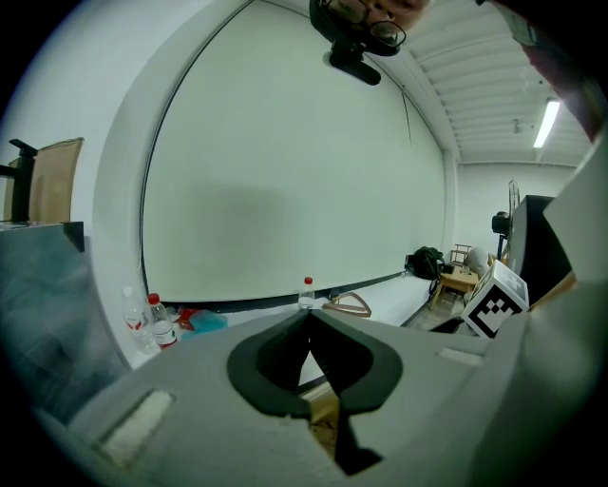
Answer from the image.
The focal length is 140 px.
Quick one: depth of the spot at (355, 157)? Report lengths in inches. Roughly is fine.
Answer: Somewhere near 28 in.
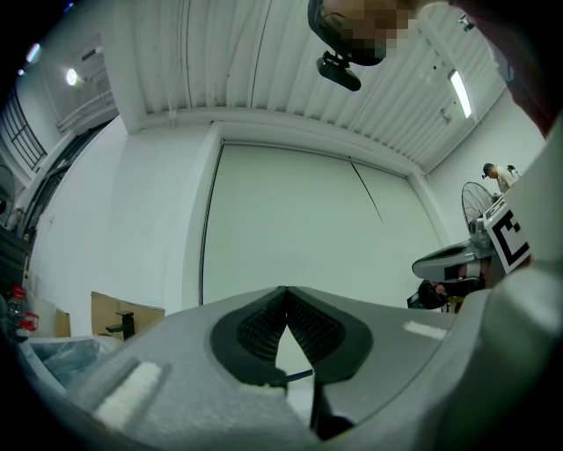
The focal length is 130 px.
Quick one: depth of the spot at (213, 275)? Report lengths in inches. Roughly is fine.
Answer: Somewhere near 29 in.
